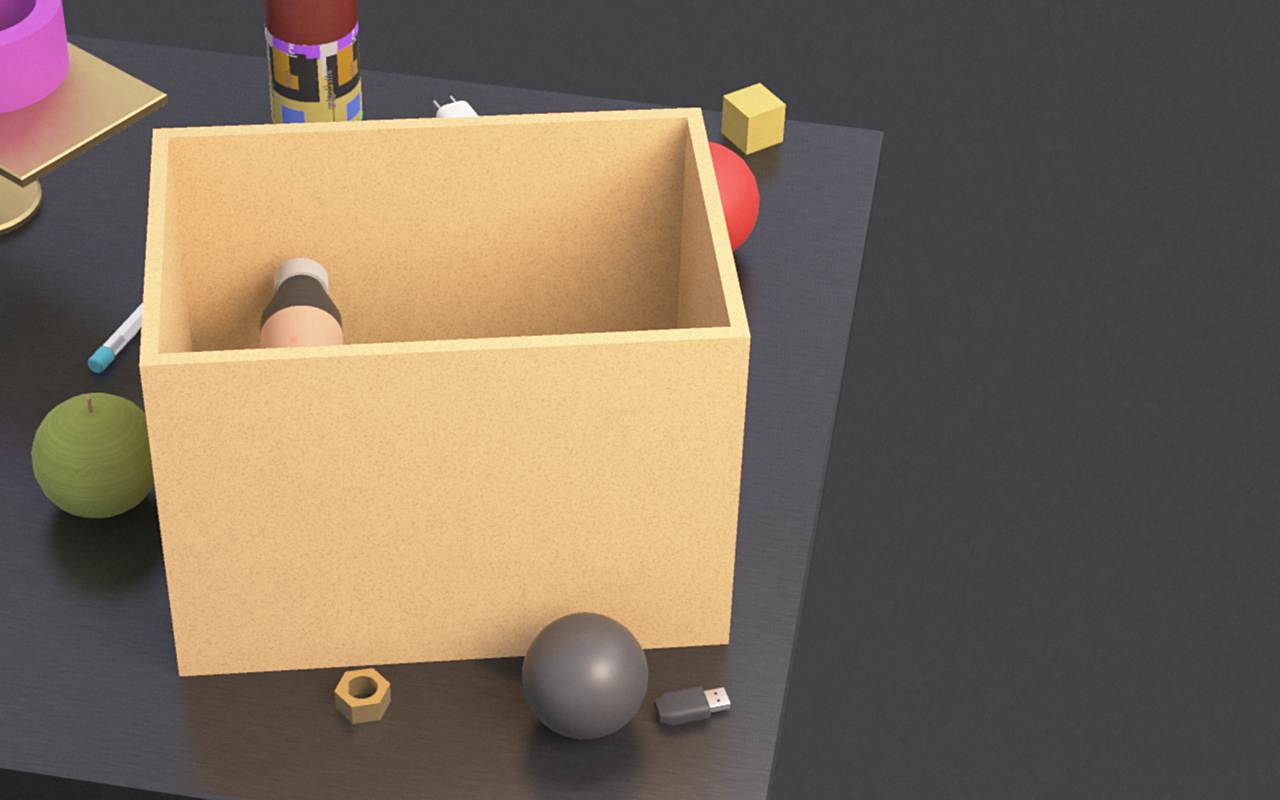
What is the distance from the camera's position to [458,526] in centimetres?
136.2

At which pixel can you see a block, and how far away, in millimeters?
(753, 118), 1776 millimeters

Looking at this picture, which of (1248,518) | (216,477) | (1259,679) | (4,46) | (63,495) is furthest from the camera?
(1248,518)

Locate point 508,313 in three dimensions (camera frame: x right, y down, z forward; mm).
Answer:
(-77, -50, 1518)

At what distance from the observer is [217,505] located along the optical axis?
4.376 feet

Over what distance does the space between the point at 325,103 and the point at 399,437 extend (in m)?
0.450

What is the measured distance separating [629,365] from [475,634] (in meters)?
0.202

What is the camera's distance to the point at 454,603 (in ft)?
4.588

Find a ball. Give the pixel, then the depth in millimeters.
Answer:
(585, 675), 1342 millimeters

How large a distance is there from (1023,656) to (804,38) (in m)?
1.109

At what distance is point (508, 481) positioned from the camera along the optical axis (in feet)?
4.411

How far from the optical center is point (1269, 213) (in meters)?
3.130

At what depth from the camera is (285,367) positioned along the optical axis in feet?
4.196

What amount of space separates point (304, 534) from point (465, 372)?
0.135m

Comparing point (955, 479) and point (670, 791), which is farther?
point (955, 479)

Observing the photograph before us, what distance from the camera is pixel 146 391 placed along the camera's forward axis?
1.280m

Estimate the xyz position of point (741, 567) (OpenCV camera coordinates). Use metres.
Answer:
(0.058, 0.096, 1.488)

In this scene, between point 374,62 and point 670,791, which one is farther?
point 374,62

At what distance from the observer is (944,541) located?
8.809 ft
